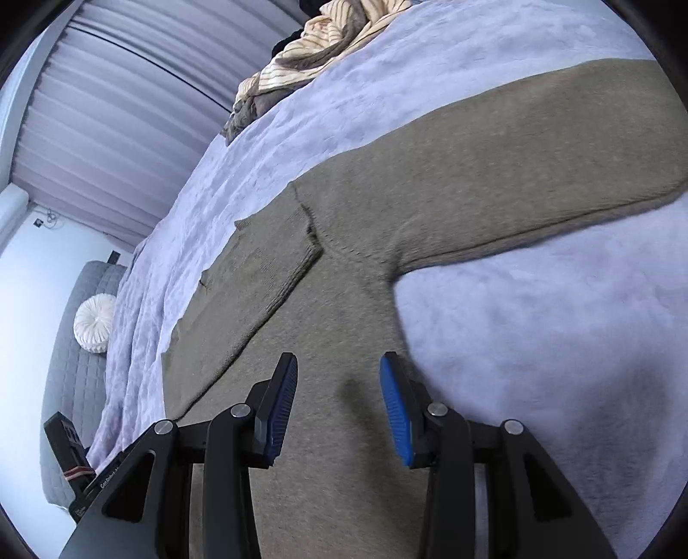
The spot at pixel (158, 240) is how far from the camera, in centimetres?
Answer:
121.1 centimetres
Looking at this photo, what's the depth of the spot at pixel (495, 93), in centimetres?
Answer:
12.7 centimetres
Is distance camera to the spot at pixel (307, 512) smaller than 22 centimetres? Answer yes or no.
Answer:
yes
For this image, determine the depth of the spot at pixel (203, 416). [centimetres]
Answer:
25.3 centimetres
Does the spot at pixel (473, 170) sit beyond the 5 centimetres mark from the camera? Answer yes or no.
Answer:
yes
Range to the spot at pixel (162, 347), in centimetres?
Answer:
47.9 centimetres
